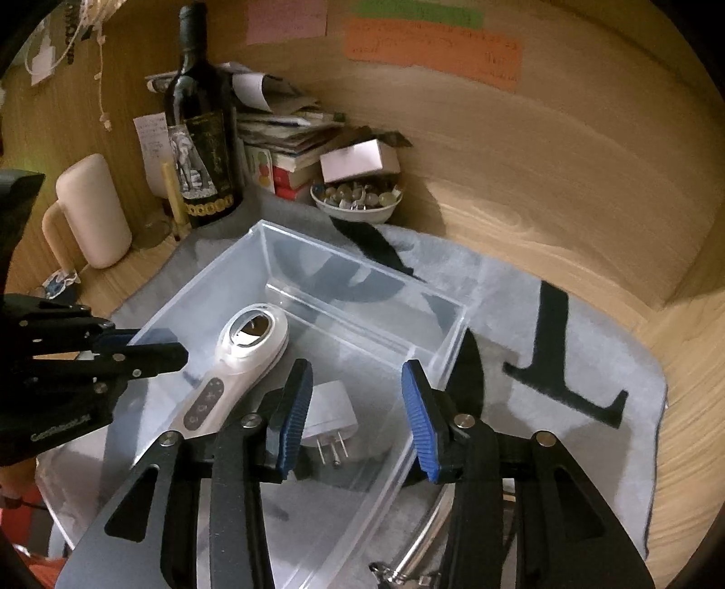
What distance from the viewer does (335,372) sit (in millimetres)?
206

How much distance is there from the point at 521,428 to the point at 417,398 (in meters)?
0.160

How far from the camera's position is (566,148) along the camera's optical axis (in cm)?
20.5

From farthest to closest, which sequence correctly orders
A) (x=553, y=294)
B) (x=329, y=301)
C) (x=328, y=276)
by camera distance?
(x=553, y=294)
(x=329, y=301)
(x=328, y=276)

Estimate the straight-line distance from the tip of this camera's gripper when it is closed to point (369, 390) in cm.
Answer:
7.6

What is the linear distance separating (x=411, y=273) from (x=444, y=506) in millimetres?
215

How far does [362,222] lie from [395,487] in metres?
0.261

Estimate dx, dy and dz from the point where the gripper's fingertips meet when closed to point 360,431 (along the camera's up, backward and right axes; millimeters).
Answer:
(-53, -48, 2)

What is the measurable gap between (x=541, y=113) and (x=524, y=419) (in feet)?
0.991

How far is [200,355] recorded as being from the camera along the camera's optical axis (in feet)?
0.617

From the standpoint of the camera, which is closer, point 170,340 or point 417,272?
point 170,340

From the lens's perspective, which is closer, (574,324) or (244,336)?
(244,336)

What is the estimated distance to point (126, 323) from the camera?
8.47 inches

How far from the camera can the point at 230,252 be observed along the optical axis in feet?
0.592

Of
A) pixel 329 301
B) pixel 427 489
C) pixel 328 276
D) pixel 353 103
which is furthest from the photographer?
pixel 353 103

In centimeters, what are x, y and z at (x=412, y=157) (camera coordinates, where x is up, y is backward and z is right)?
(17.9, -31.3, 7.2)

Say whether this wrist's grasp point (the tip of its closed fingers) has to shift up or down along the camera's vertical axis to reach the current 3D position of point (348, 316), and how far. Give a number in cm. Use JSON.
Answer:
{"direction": "up", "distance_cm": 2.4}

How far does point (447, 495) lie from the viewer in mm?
147

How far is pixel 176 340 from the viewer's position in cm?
15.8

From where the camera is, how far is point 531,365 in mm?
217

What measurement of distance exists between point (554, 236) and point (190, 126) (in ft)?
1.383

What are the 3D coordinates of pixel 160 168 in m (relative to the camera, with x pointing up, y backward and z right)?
(0.199, -0.310, -0.293)

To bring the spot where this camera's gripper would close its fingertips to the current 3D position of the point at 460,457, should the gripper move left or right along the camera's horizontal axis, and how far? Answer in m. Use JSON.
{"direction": "right", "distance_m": 0.027}

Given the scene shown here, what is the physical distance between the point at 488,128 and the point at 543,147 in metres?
0.066

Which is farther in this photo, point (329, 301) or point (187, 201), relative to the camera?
point (187, 201)

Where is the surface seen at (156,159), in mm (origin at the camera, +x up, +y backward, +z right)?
(210, -299, -296)

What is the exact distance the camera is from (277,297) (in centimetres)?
23.9
